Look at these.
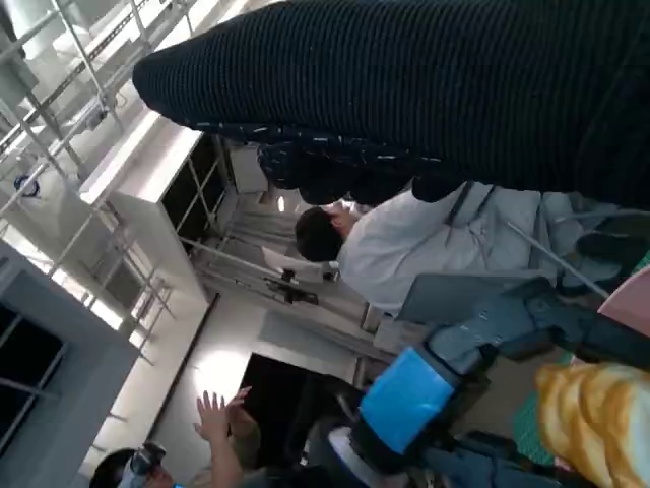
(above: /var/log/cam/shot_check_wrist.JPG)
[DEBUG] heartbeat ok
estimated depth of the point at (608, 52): 0.082 m
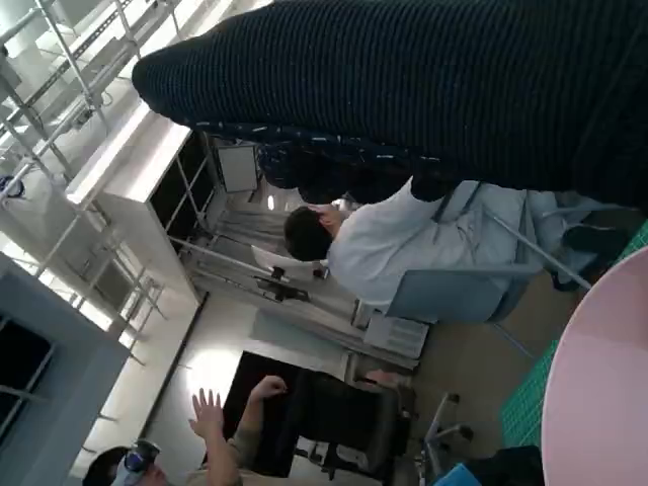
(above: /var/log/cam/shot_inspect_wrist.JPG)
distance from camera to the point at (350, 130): 0.085 m
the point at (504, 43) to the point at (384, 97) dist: 0.023 m
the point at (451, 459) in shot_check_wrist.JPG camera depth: 0.208 m
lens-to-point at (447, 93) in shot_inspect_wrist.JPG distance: 0.078 m
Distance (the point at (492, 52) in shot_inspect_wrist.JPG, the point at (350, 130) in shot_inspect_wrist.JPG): 0.030 m
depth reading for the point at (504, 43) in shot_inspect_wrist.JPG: 0.073 m
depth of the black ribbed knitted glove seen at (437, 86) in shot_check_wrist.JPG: 0.098 m
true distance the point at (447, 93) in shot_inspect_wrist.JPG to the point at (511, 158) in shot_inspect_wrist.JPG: 0.018 m
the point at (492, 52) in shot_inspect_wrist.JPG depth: 0.074 m
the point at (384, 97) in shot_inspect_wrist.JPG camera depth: 0.082 m
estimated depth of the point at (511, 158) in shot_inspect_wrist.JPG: 0.079 m
